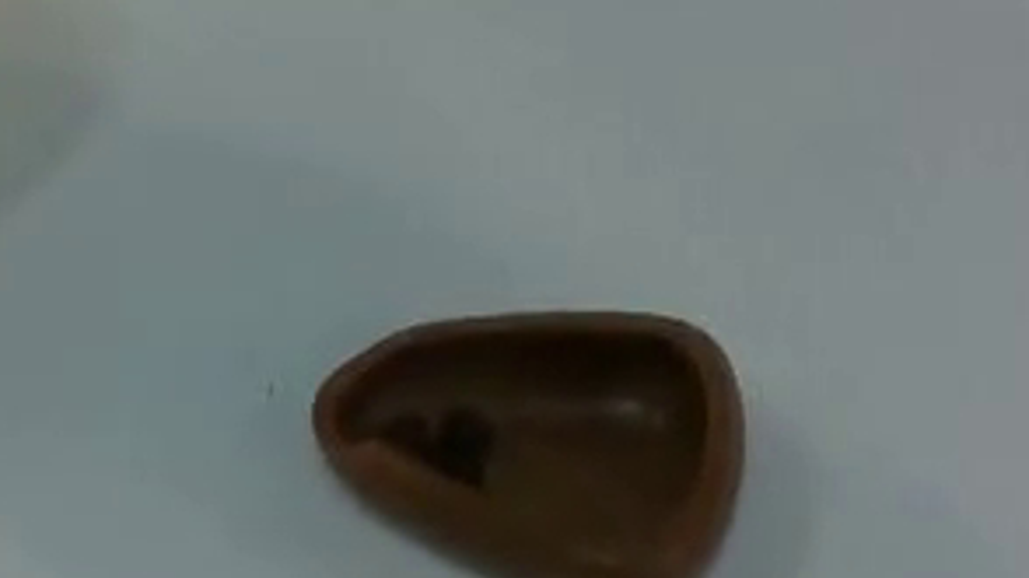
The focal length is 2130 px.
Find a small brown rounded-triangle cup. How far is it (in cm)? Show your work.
Location: (561, 450)
Edge pixels: (330, 462), (740, 462)
Size in pixels = 740 − 330 = 410 px
Physical size ≈ 8.8 cm
Depth = focal length × physical size ÷ size in pixels = 2130 × 8.8 ÷ 410 = 45.7 cm
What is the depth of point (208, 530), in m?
0.481
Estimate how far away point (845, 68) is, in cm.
56.9
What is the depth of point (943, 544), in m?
0.466
